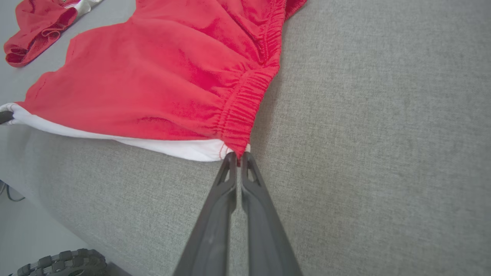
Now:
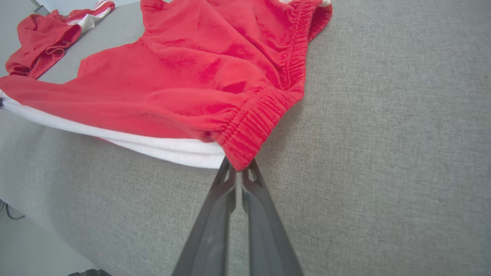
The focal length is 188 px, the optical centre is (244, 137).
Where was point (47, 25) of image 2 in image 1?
[45, 8]
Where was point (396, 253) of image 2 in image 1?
[350, 225]
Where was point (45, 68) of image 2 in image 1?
[41, 50]
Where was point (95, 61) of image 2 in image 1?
[84, 41]
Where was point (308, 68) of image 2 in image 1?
[285, 47]
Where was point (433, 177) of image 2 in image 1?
[395, 152]
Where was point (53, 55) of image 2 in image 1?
[49, 37]
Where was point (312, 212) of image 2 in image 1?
[272, 183]
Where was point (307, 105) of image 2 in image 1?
[279, 81]
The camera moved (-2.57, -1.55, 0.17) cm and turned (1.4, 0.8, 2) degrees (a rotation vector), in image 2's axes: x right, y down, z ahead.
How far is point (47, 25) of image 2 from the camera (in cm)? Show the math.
Same point in image 1: (45, 8)
Lens distortion: too large to triangulate
Depth by eye ≈ 35.1 cm
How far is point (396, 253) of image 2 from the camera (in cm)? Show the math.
Same point in image 1: (350, 225)
Lens distortion: too large to triangulate
Depth by eye ≈ 9.9 cm
